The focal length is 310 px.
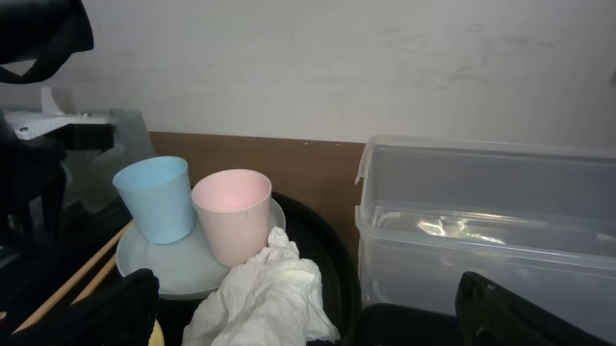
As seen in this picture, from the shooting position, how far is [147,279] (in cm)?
9.0

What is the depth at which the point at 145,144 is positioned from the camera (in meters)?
0.53

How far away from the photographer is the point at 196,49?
0.61 metres

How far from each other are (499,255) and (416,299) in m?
0.08

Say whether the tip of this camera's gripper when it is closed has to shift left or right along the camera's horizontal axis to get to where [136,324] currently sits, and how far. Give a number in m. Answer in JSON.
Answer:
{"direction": "left", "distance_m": 0.046}

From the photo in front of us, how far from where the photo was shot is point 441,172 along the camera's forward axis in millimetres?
373

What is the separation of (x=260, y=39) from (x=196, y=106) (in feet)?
0.67

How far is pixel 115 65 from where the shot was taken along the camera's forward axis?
2.167ft

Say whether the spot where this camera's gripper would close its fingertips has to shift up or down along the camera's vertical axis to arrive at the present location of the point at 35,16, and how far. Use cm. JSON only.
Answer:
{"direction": "up", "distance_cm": 13.4}

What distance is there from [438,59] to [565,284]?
41.5 cm

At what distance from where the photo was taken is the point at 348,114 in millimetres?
603

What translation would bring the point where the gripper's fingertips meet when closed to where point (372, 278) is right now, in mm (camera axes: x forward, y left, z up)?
(167, -56, -54)

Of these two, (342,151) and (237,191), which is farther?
(342,151)

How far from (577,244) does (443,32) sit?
0.35 m

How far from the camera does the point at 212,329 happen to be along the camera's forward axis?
10.11 inches

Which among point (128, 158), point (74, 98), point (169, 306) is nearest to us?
point (169, 306)

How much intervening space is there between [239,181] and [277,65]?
333 mm

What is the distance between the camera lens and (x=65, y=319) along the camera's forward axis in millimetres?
63

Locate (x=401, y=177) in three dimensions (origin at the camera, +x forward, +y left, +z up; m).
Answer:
(0.385, -0.119, -0.006)

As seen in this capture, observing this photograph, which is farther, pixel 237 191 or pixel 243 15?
pixel 243 15

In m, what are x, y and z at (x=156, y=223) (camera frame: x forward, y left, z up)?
(0.342, 0.164, -0.056)

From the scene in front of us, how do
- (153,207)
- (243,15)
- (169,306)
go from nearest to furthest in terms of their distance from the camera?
1. (169,306)
2. (153,207)
3. (243,15)

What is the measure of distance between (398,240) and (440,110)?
0.42 meters

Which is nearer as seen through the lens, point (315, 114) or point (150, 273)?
point (150, 273)

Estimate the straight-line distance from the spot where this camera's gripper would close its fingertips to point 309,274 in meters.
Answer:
0.17

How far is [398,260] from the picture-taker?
23.4cm

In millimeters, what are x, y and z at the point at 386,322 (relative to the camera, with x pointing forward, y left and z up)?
(234, -61, -113)
